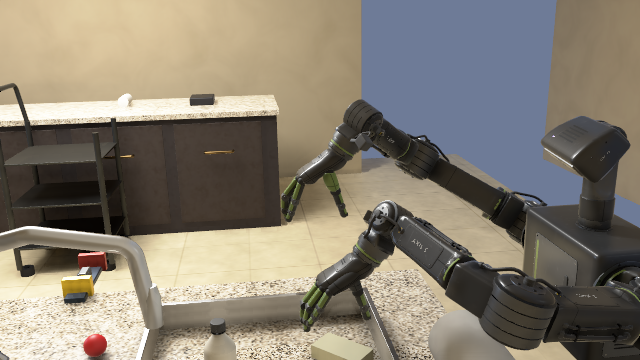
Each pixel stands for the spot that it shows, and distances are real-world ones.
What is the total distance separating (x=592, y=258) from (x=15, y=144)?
396.3 cm

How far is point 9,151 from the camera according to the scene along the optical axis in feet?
13.218

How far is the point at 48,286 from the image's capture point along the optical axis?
353.1 centimetres

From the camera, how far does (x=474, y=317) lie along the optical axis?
108.0 centimetres

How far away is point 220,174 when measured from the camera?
167.93 inches

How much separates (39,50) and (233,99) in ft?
6.248

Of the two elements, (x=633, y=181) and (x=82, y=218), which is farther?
(x=633, y=181)

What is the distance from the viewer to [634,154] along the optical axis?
4767mm

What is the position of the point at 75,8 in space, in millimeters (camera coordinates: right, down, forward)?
(-2146, -1505, 5101)

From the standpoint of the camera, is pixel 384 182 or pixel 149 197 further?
pixel 384 182

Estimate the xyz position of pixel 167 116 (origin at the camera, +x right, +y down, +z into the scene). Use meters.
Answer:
(-1.073, -0.447, 4.090)

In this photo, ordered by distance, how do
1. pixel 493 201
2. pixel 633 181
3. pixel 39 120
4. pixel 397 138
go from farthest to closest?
pixel 633 181 > pixel 39 120 > pixel 493 201 > pixel 397 138

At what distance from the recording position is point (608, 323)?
880 millimetres

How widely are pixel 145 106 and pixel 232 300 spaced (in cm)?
346.7

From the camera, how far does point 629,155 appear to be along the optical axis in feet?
15.846

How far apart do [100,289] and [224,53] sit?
8.731 feet

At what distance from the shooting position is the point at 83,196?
372.9 centimetres

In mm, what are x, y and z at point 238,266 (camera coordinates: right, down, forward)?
(-526, 559, 3754)

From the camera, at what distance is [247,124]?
13.748ft

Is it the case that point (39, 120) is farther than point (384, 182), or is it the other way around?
point (384, 182)

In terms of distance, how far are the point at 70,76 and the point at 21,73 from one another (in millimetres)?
416

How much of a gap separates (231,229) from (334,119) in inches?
70.45

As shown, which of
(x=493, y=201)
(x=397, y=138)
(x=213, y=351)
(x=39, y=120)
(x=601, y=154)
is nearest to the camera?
(x=213, y=351)
